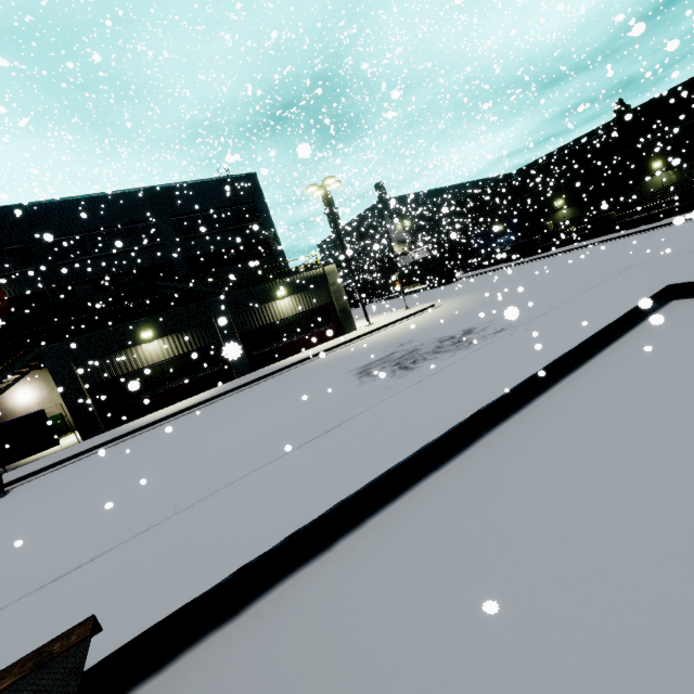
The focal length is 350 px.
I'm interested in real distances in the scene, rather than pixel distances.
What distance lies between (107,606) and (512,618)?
457cm

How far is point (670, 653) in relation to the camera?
95.2 inches

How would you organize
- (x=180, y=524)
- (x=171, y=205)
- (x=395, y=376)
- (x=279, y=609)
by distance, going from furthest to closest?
1. (x=171, y=205)
2. (x=395, y=376)
3. (x=180, y=524)
4. (x=279, y=609)

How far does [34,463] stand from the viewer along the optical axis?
15.7 m

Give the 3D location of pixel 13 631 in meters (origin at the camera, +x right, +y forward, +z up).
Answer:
(-4.19, 4.36, -3.57)

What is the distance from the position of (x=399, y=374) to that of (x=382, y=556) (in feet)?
22.9

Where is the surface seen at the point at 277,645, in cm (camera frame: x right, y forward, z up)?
(-70, 349, -300)

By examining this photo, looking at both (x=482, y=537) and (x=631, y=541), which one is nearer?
(x=631, y=541)

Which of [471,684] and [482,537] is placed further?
[482,537]

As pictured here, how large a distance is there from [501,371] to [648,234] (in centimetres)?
2535

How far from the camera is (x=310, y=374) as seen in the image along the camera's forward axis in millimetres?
15688

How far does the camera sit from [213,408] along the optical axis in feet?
51.4

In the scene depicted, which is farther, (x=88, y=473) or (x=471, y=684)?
(x=88, y=473)

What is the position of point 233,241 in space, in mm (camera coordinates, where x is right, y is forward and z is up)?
(-9481, 29031, 8845)

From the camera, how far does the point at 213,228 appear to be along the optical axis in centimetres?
2841

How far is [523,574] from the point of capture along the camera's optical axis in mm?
3350

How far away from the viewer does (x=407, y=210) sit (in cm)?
5828

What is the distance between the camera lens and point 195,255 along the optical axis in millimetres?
27625

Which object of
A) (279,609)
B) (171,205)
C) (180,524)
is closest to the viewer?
(279,609)

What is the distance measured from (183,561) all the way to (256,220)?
29.6m

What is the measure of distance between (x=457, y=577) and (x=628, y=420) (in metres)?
3.65

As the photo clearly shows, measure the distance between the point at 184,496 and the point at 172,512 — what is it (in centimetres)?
132

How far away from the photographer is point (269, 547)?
14.0ft
